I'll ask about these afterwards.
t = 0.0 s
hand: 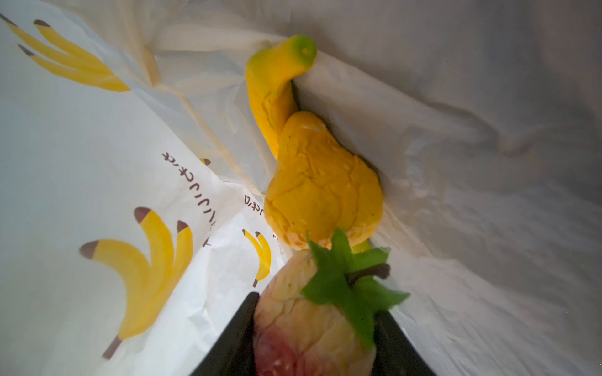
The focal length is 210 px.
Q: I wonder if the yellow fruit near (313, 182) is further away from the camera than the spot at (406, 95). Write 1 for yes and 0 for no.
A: 1
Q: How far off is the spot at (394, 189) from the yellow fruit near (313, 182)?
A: 1.7 inches.
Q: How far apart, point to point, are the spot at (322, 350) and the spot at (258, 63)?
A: 4.4 inches.
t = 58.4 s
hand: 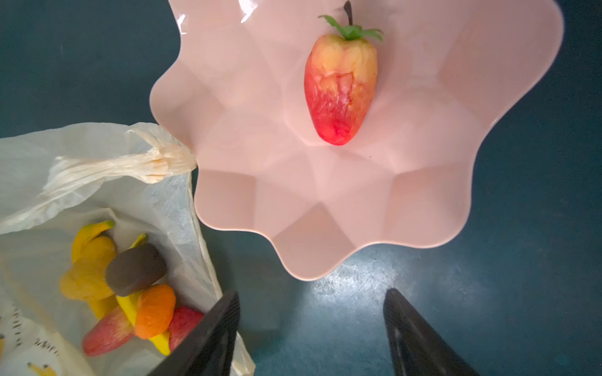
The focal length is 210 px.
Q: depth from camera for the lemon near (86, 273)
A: 11.6 inches.
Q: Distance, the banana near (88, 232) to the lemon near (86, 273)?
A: 2.3 inches.
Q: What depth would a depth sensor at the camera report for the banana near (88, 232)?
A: 12.6 inches.
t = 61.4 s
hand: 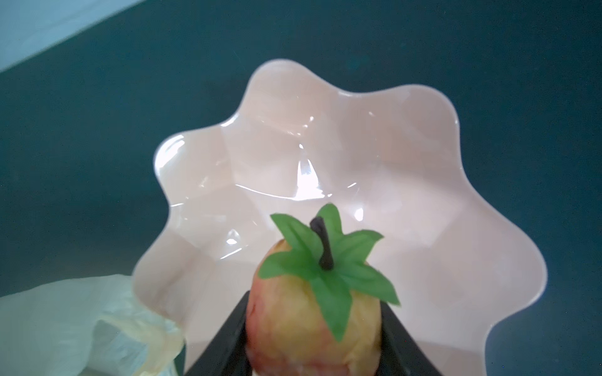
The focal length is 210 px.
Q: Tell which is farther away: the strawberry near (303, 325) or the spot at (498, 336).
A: The spot at (498, 336).
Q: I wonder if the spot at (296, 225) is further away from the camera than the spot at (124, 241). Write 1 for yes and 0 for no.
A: 0
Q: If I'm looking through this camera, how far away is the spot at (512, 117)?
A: 6.5 inches.
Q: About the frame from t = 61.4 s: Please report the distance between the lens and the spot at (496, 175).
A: 6.6 inches.
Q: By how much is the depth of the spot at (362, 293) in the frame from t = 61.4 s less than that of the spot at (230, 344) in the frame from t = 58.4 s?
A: 0.8 inches.
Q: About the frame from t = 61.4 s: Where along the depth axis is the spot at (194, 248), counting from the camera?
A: 7.0 inches.
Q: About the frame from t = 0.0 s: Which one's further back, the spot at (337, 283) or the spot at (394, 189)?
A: The spot at (394, 189).
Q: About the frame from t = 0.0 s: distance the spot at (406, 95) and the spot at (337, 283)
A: 2.4 inches.
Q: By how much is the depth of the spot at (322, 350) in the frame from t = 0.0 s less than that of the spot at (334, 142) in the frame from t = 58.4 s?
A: 4.5 inches.
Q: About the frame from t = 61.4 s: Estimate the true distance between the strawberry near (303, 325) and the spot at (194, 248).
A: 6.1 inches.
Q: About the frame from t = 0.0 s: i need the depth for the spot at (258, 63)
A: 4.1 inches.
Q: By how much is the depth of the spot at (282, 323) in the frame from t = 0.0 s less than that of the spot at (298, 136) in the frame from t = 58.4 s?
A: 5.4 inches.
